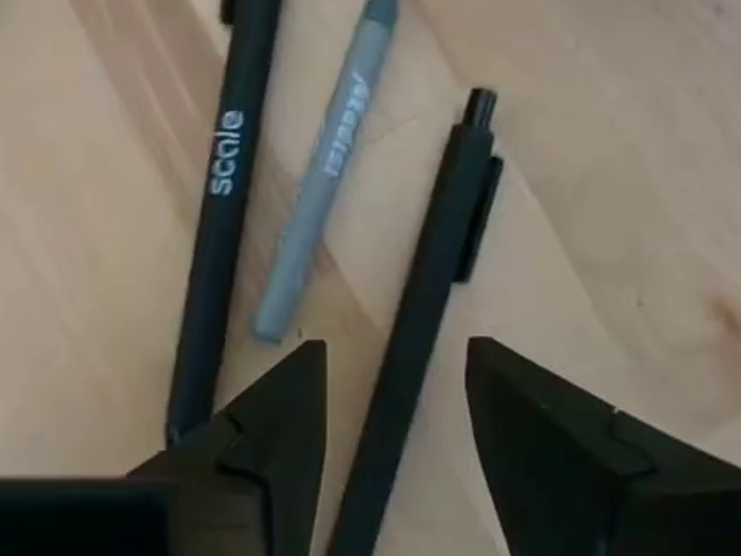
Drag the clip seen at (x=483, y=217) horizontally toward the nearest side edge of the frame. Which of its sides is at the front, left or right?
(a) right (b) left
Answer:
a
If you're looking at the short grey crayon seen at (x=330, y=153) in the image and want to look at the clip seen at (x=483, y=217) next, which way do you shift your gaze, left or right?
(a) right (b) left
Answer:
a
